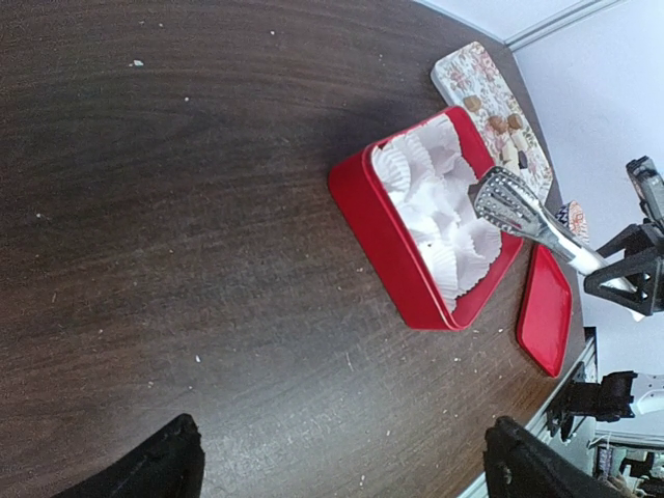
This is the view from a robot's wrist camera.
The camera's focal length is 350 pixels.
distance camera to point (294, 161) ... 291mm.
distance camera to point (351, 394) ... 293mm.
distance camera to point (250, 444) ... 237mm.
distance camera to point (586, 267) ... 273mm.
distance camera to point (292, 260) ... 278mm.
distance camera to point (469, 464) ... 375mm.
